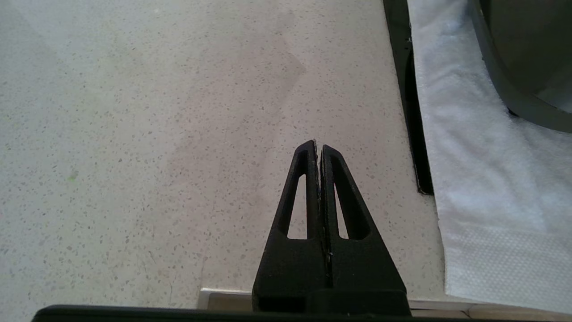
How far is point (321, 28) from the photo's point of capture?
42.9 cm

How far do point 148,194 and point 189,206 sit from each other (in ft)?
0.158

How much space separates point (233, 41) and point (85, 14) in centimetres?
24.1

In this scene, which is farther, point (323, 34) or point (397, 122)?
point (323, 34)

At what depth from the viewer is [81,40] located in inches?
16.30

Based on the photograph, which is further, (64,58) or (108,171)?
(64,58)

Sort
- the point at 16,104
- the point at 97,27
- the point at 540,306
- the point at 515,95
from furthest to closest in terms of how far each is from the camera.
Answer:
the point at 97,27, the point at 16,104, the point at 515,95, the point at 540,306

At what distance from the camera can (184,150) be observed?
0.330 meters

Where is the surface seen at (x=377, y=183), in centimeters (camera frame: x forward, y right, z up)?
(31.0, 9.7, -1.9)

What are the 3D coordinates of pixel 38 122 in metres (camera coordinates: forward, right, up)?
(0.349, -0.302, 0.052)

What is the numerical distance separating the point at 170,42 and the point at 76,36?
0.142 metres

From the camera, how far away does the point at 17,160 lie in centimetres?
32.5

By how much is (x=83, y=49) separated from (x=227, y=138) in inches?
10.43

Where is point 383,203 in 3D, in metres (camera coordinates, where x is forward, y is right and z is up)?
(0.300, 0.100, -0.039)

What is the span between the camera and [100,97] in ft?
1.203

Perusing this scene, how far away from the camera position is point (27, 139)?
339mm

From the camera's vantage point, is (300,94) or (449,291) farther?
(300,94)

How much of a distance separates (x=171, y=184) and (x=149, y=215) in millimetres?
39

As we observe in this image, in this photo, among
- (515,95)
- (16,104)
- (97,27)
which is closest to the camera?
(515,95)

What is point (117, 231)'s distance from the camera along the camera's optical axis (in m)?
0.287

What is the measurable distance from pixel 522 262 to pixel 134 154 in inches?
16.15

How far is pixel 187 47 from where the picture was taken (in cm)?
41.0

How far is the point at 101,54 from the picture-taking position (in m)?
0.402
